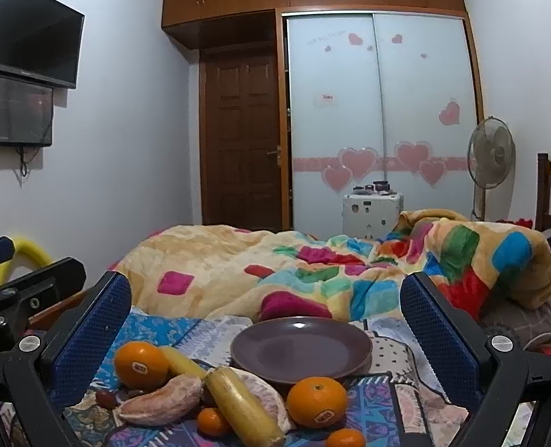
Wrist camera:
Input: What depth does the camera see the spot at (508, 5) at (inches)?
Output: 47.8 inches
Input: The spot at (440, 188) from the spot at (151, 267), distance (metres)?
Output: 2.006 metres
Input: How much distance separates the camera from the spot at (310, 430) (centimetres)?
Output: 27.9 centimetres
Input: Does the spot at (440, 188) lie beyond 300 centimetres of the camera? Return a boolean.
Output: False
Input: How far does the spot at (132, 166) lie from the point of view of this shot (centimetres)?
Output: 206.1 centimetres
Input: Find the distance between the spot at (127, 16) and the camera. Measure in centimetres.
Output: 173.7 centimetres
